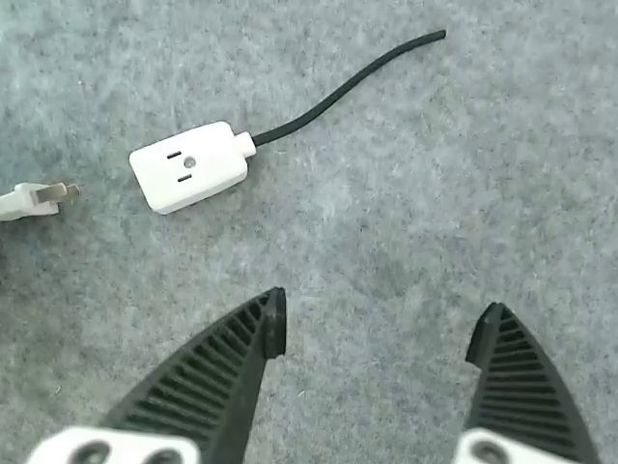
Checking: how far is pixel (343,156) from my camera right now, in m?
The distance between the lens and pixel (343,156) is 0.233 m.
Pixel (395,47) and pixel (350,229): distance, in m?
Straight-line distance, pixel (395,47) to pixel (350,229): 0.106 m.
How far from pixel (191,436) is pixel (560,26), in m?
Going straight from pixel (560,26) to pixel (191,436) covers 0.293 m.
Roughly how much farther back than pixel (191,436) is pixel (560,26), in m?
Pixel (560,26) sits deeper in the scene than pixel (191,436), by 0.179 m.
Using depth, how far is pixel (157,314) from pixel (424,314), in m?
Pixel (157,314) and pixel (424,314) are 0.133 m apart.
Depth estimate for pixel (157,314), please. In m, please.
The estimated depth of pixel (157,314) from the camera is 0.213 m.
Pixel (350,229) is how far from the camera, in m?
The distance between the camera and pixel (350,229) comes out to 0.228 m.
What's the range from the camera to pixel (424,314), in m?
The distance from the camera to pixel (424,314) is 0.227 m.
